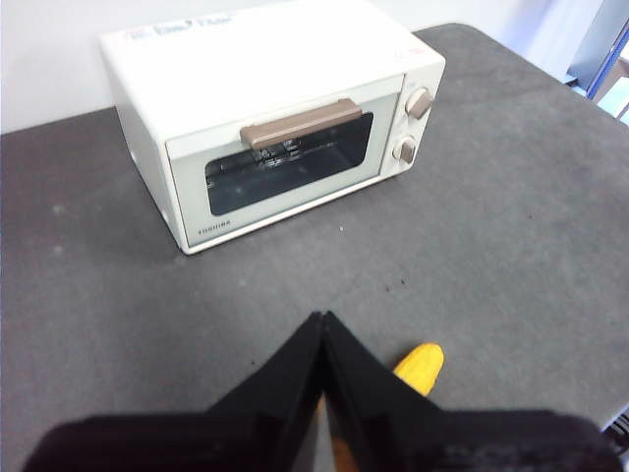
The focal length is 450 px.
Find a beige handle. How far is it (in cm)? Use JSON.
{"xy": [269, 133], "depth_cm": 44.7}
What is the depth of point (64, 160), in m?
0.681
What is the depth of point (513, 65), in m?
0.967
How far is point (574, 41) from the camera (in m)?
1.465
